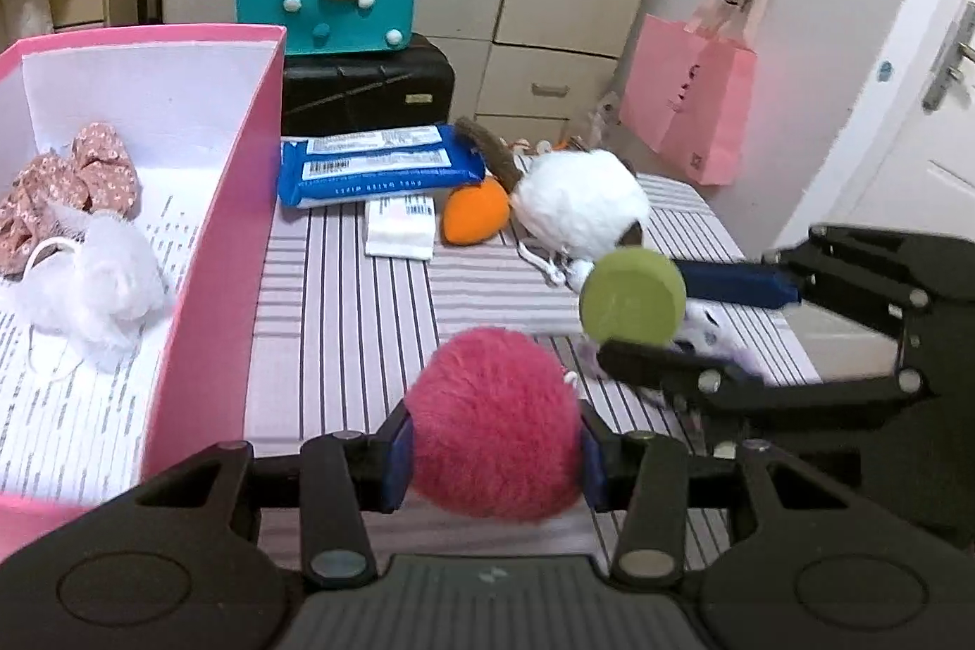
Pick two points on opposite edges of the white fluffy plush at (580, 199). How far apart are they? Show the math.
True size ≈ 6.8 cm
Edges: (533, 234), (624, 167)
Apparent size = √((624 − 533)² + (234 − 167)²) = 113 px
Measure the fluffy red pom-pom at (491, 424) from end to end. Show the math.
True size ≈ 4.4 cm
Edges: (413, 424), (580, 424)
Apparent size = 580 − 413 = 167 px
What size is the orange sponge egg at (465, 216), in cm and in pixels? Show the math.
True size ≈ 4.3 cm
Edges: (441, 226), (508, 200)
Apparent size = √((508 − 441)² + (226 − 200)²) = 72 px
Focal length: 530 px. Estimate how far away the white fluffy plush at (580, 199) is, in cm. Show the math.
Distance from the camera = focal length × true size ÷ apparent size = 530 × 6.8 ÷ 113 = 31.9 cm
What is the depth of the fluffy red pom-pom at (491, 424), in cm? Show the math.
Distance from the camera = focal length × true size ÷ apparent size = 530 × 4.4 ÷ 167 = 14.0 cm
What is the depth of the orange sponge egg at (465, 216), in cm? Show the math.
Distance from the camera = focal length × true size ÷ apparent size = 530 × 4.3 ÷ 72 = 31.7 cm
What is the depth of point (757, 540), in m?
0.056
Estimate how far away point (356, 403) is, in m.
0.230
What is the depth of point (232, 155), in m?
0.166
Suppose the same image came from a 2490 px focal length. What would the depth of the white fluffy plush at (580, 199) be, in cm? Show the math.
Distance from the camera = focal length × true size ÷ apparent size = 2490 × 6.8 ÷ 113 = 149.8 cm
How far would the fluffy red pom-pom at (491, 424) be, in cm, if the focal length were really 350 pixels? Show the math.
Distance from the camera = focal length × true size ÷ apparent size = 350 × 4.4 ÷ 167 = 9.2 cm
